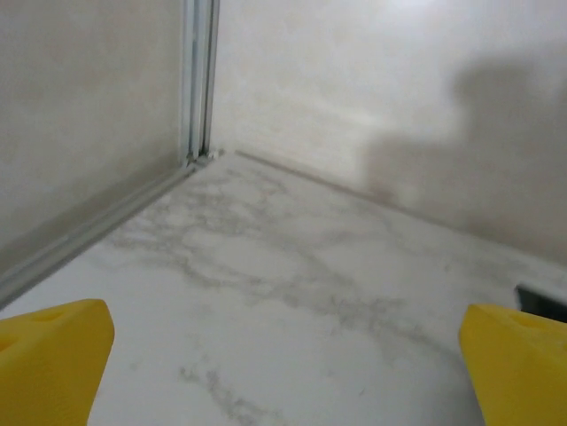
Q: What's the z-distance of the point at 119,401 from the camera?
A: 221 millimeters
Q: What's the z-distance of the point at 482,181 from the camera?
A: 432 millimeters
Q: What's the z-distance of the point at 172,184 from the camera?
A: 448 millimeters
Q: What's the z-distance of the point at 501,246 from the camera?
A: 453 millimeters
Q: What's the z-distance of the point at 53,336 from the camera?
A: 73 millimeters
Q: What's the z-distance of the point at 128,218 from the camera?
A: 369 millimeters
